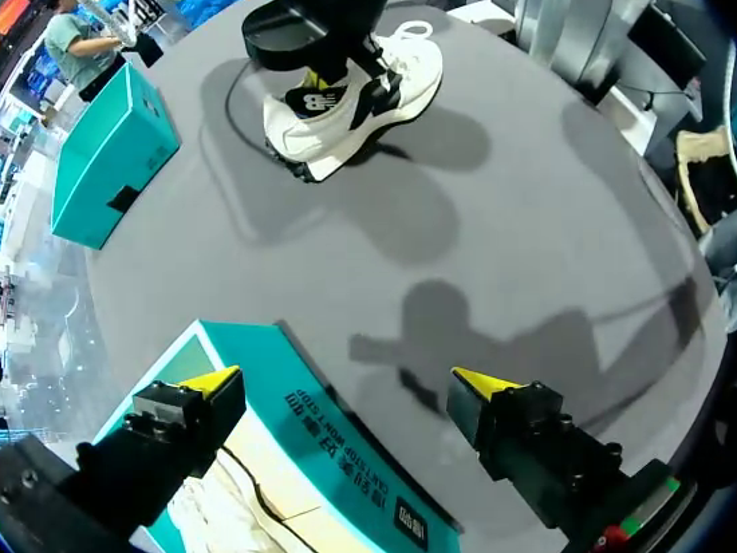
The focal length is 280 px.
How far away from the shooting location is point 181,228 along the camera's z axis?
36.9 cm

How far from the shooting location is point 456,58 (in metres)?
0.357

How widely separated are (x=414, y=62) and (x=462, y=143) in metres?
0.130

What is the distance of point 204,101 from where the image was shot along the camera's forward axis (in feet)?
1.391

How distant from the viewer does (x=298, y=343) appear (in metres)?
0.313

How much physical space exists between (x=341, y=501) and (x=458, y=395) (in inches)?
5.63

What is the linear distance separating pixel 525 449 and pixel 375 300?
25.8 centimetres

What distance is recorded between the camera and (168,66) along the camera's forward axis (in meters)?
0.509

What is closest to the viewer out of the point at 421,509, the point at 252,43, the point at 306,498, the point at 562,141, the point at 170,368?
the point at 252,43

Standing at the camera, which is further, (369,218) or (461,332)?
(369,218)

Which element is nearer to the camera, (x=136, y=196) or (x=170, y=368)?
(x=170, y=368)

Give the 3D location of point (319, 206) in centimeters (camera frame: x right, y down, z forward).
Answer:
(-6.0, -8.6, 33.9)

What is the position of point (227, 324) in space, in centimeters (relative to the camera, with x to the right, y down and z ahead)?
(-12.1, 4.2, 22.0)

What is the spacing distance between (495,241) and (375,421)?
0.796ft

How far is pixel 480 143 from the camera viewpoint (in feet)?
1.066

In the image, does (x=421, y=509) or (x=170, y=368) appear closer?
(x=170, y=368)

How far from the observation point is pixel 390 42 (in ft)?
0.888

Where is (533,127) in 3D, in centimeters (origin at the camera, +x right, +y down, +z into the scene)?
(24.1, -21.3, 31.8)

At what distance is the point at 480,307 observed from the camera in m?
0.292

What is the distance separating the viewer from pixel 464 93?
342 millimetres

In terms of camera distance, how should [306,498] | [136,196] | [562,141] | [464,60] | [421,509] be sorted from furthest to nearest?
[136,196] > [464,60] > [562,141] > [306,498] > [421,509]

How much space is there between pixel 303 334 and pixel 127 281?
364mm

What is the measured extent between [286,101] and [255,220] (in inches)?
6.30
